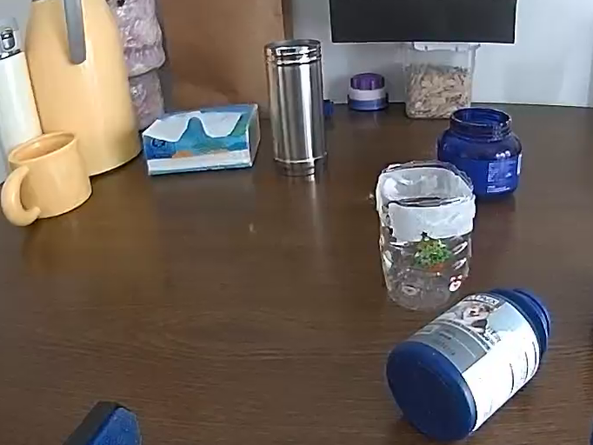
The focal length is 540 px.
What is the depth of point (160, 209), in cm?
54.6
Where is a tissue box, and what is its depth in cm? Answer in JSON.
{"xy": [215, 136], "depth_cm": 57.6}
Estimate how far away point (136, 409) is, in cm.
30.9
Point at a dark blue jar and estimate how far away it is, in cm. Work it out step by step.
Pixel: (480, 143)
Edge pixels: (437, 152), (521, 152)
Size in pixels = 521 − 437 = 84 px
Actual size ≈ 8.4 cm
Depth = focal length × actual size ÷ size in pixels = 540 × 8.4 ÷ 84 = 54.0 cm
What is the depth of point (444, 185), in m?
0.396
